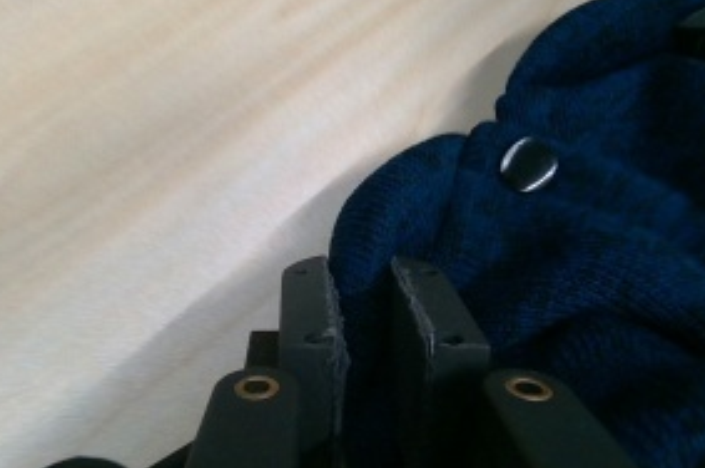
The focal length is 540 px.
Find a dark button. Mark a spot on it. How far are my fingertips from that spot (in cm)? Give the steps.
Where the fingertips would meet: at (357, 305), depth: about 11.4 cm
Dark button: at (529, 163), depth: about 11.2 cm
Forward = object depth - fingertip depth = 11.2 - 11.4 = -0.2 cm
Right of the fingertips: about 3.6 cm
Down from the fingertips: about -3.0 cm
Distance = sqrt(forward^2 + right^2 + down^2) = sqrt((-0.2)^2 + 3.6^2 + (-3.0)^2) = 4.7 cm
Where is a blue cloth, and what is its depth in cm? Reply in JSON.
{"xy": [643, 275], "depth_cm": 8.8}
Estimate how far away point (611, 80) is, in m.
0.133
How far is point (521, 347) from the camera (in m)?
0.093
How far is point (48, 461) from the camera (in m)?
0.105
